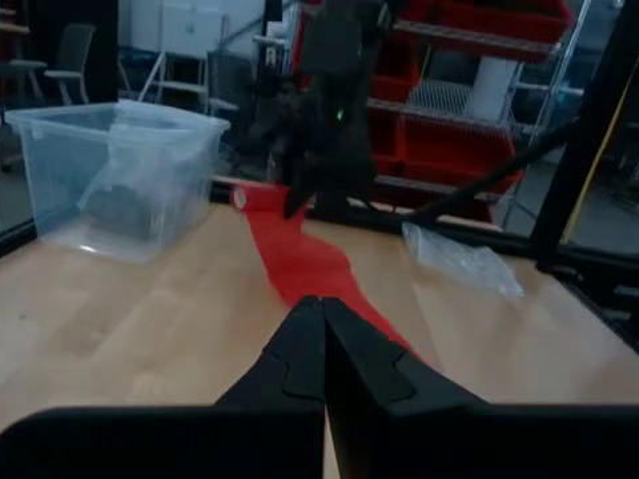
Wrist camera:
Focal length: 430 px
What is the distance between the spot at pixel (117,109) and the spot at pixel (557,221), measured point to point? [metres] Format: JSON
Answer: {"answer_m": 0.718}
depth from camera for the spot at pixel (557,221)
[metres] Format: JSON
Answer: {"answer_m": 0.738}
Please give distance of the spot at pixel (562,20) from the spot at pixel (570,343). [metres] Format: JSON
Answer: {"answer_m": 1.756}
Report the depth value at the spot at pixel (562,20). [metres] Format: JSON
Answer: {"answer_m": 1.789}
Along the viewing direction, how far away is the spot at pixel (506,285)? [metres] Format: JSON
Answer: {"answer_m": 0.619}
